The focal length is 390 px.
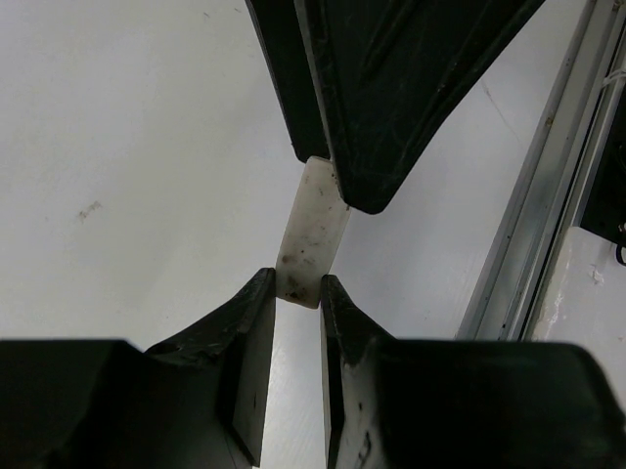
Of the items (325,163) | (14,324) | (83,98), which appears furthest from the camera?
(83,98)

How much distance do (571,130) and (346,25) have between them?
0.47m

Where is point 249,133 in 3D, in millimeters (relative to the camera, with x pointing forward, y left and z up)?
(411, 68, 112)

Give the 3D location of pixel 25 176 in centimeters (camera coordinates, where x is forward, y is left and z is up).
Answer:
(39.2, 29.6, 6.4)

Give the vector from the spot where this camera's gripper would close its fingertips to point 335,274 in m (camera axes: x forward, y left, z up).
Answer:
(0.231, -0.028, -0.019)

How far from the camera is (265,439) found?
0.34 meters

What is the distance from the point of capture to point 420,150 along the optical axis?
0.10 m

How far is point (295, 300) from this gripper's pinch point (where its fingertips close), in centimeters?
0.8

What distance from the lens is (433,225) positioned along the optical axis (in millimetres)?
396

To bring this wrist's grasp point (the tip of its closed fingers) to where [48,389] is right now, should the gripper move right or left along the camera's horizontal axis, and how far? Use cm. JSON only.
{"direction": "left", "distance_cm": 1.6}

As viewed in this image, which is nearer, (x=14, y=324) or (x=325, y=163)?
(x=325, y=163)

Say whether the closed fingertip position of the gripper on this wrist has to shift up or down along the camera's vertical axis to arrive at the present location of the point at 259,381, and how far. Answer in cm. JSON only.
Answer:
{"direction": "down", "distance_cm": 2.3}

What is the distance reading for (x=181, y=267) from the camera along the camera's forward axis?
0.38 metres

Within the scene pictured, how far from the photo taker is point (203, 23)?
44.1 centimetres

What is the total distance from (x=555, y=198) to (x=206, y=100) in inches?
15.56

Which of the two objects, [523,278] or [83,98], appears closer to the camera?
[523,278]

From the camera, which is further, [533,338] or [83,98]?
[83,98]

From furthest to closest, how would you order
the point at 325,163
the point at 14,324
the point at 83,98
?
the point at 83,98, the point at 14,324, the point at 325,163

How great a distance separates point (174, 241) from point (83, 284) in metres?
0.10

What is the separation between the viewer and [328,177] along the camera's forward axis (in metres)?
0.13

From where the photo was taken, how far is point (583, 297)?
0.38 m

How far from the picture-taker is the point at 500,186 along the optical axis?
16.10 inches

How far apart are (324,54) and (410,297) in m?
0.32

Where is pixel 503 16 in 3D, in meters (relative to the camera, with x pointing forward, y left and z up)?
(0.085, -0.042, 0.050)

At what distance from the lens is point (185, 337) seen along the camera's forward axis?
8.3cm

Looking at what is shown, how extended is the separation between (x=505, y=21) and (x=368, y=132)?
3.8 cm

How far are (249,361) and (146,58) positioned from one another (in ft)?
1.46
